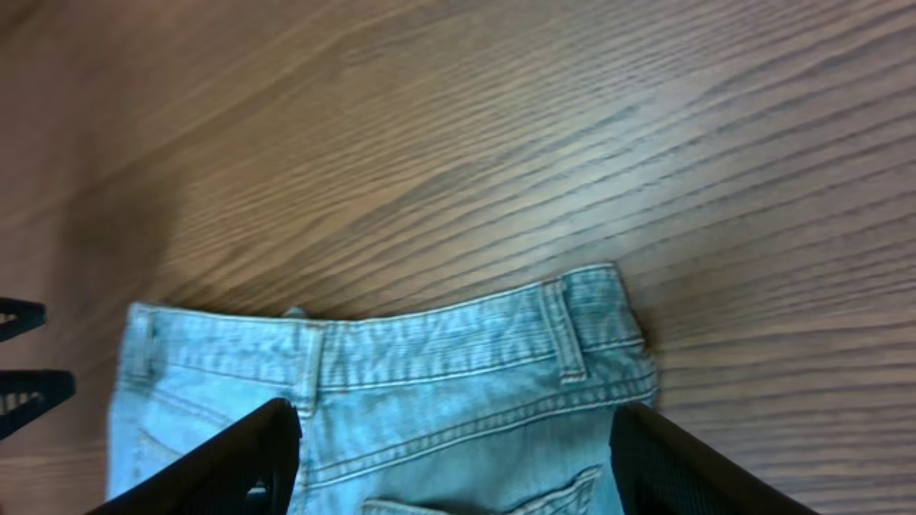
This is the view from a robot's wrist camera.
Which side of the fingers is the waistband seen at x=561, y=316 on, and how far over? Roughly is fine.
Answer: Right by 0.05 m.
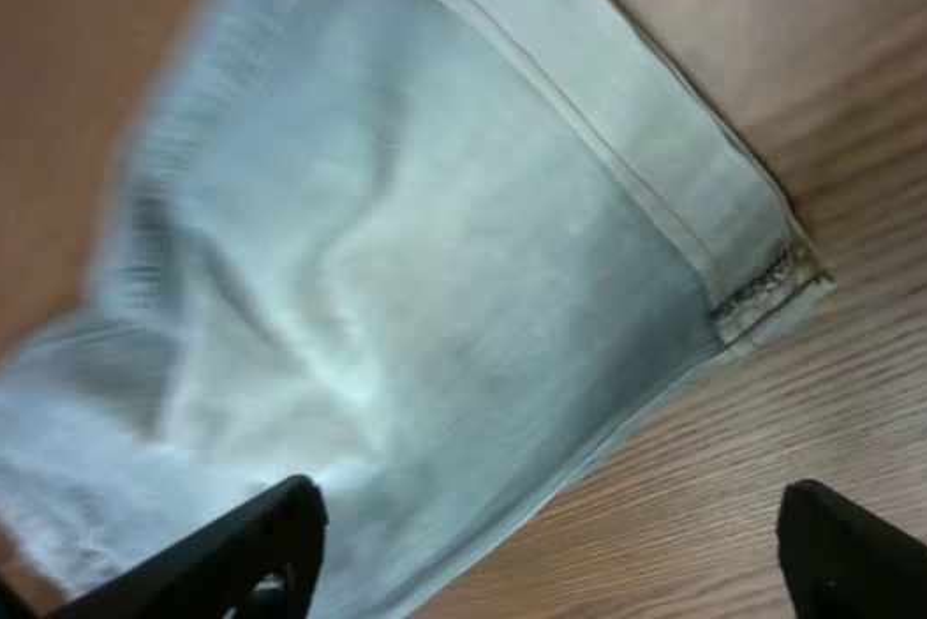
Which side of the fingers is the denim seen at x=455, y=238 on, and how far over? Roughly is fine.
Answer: Left by 0.04 m.
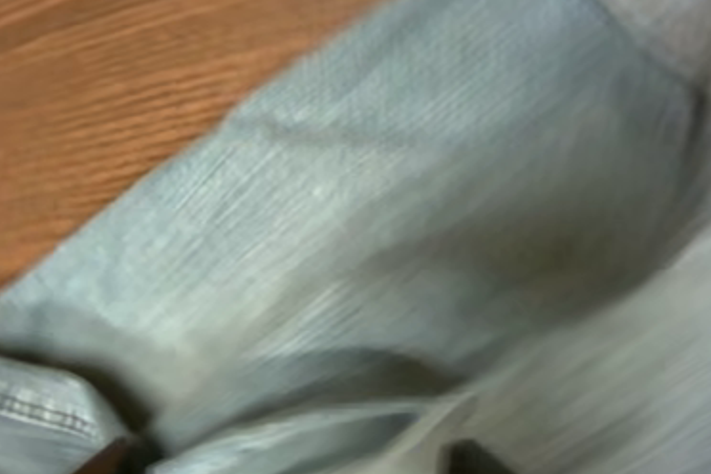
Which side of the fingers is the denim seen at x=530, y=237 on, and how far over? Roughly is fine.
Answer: Right by 0.07 m.
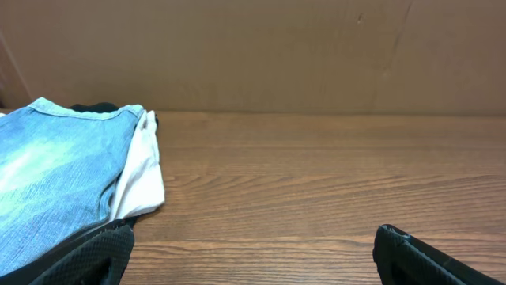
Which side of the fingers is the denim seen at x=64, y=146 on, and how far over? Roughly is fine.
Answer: Left by 0.29 m.
